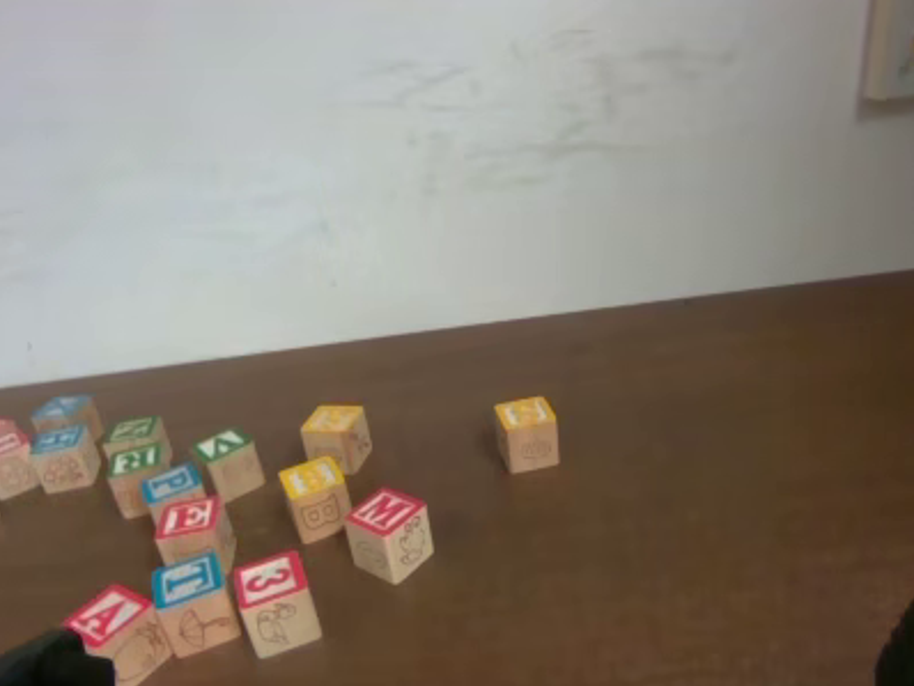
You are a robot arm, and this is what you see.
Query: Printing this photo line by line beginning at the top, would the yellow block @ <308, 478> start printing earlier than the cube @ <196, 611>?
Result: yes
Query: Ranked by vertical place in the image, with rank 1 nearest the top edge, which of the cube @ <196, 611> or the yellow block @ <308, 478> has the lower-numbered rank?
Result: the yellow block
